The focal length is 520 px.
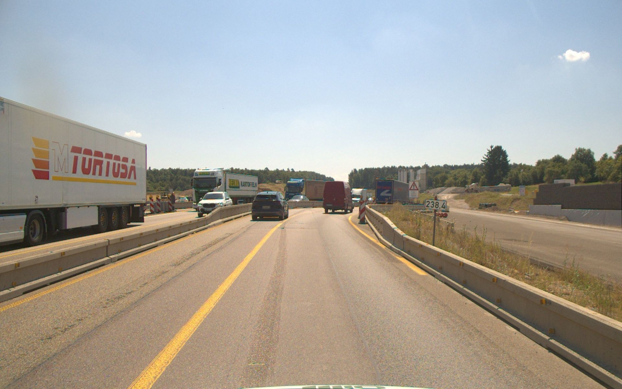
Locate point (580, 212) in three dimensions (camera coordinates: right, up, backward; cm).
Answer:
(3498, -267, -6919)

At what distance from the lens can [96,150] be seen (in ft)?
67.7

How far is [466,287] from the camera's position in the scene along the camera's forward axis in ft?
27.1

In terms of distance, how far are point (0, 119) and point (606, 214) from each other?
65629 millimetres

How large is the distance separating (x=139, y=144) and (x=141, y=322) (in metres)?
21.3

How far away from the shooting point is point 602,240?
122ft

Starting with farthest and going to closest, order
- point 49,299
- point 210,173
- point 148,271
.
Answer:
point 210,173 → point 148,271 → point 49,299

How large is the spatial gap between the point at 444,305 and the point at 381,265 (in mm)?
4031

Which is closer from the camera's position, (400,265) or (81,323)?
(81,323)

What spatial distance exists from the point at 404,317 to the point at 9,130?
12798mm

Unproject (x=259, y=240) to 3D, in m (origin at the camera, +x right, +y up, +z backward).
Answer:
(-1.83, -1.51, -16.96)

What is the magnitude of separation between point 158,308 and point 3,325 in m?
1.75

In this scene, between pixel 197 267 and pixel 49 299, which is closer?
pixel 49 299

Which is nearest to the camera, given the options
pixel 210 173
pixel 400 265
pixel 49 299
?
pixel 49 299

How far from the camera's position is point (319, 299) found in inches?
302

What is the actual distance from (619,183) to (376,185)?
29.7 meters

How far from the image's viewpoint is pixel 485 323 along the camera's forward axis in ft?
20.7

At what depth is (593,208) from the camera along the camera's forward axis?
6626cm

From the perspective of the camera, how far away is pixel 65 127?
17937 mm

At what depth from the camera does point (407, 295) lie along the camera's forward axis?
8101mm

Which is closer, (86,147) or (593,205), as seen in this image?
(86,147)

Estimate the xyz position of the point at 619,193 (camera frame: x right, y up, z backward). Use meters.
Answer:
(35.31, -0.22, -60.88)

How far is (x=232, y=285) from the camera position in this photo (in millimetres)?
8678
